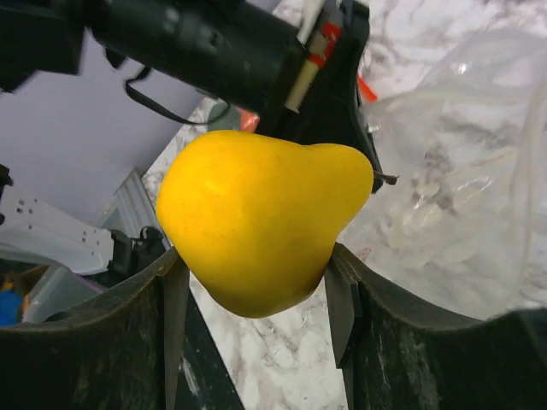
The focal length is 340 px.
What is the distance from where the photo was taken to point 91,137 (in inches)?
27.80

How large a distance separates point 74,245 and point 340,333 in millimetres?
446

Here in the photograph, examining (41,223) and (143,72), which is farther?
(41,223)

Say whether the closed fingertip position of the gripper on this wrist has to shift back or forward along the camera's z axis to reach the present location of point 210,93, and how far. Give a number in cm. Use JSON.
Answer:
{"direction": "forward", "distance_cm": 4.9}

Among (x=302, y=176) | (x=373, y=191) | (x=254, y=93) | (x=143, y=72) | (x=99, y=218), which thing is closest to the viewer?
(x=302, y=176)

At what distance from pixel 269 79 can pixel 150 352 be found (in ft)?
0.475

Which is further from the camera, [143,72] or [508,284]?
[508,284]

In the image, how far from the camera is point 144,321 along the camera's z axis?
8.5cm

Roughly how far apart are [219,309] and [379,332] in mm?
499

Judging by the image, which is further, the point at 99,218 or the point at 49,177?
the point at 99,218

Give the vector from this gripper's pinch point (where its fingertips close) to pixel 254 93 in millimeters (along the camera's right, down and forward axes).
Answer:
(-5, -81, 38)

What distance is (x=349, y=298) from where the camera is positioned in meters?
0.094

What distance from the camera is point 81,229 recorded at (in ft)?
1.526

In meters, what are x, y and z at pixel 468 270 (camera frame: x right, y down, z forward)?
(0.208, 0.069, 0.358)

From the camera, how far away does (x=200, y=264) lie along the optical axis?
0.110 meters

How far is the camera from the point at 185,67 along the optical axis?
18.5cm

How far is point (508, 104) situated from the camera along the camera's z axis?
383 millimetres

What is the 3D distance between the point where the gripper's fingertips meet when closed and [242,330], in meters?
0.392

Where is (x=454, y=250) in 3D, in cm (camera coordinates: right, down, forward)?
(19.9, 4.9, 37.2)

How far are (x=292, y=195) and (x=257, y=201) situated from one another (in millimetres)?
13

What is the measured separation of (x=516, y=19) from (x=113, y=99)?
2.225 ft

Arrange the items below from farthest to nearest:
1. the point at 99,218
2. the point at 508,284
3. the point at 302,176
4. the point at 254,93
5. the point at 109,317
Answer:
1. the point at 99,218
2. the point at 508,284
3. the point at 254,93
4. the point at 302,176
5. the point at 109,317

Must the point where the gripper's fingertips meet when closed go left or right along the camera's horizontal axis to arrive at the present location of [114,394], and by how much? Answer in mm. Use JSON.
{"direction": "left", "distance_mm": 27}

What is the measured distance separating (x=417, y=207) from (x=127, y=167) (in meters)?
0.659

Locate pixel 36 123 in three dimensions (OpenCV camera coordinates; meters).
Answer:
(-0.456, -0.159, 0.635)

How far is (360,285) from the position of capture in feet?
0.308

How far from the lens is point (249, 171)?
0.107 metres
